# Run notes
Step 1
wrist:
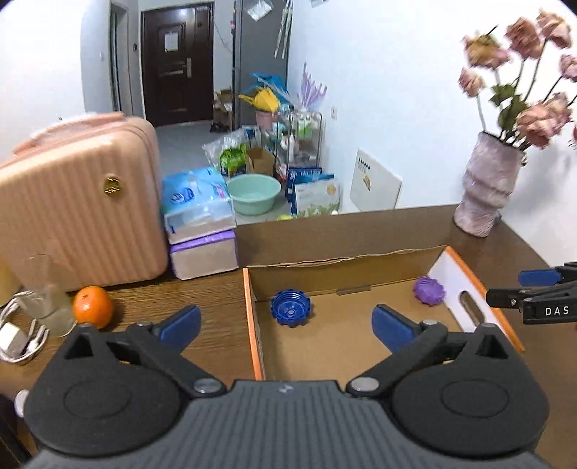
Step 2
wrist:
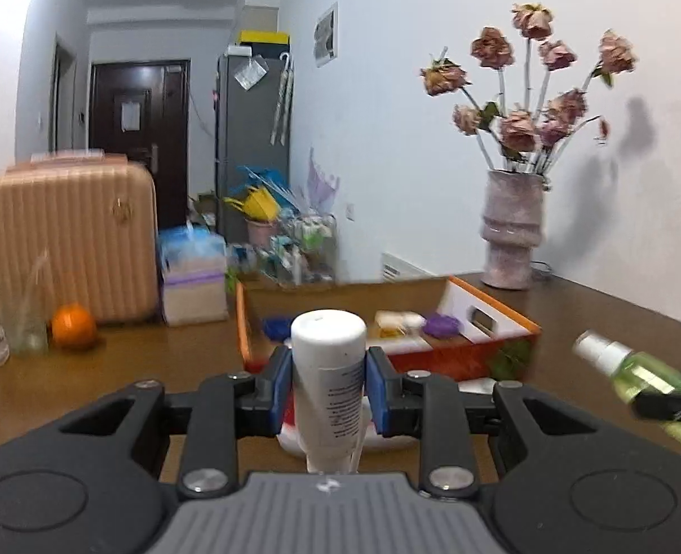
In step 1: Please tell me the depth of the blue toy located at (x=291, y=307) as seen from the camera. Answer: I'd say 34.8 centimeters.
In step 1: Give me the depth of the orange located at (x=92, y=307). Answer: The orange located at (x=92, y=307) sits about 28.4 centimeters away.
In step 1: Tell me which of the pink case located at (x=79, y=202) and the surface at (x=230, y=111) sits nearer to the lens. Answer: The pink case located at (x=79, y=202) is nearer the lens.
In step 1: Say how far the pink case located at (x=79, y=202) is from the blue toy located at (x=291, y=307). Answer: Straight line: 31.1 centimeters.
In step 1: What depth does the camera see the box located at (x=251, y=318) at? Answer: Roughly 27.1 centimeters.
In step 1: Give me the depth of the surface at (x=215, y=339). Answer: That's 32.3 centimeters.
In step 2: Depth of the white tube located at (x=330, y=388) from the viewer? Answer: Around 13.3 centimeters.
